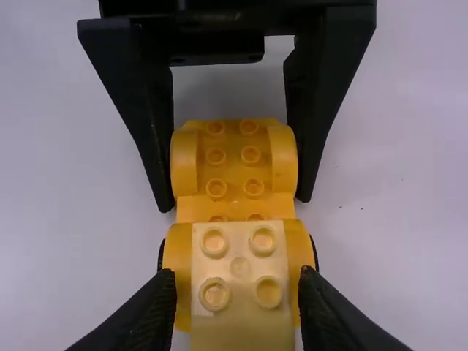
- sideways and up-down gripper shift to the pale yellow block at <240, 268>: Right 0.001 m, up 0.006 m.
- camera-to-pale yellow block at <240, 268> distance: 0.094 m.
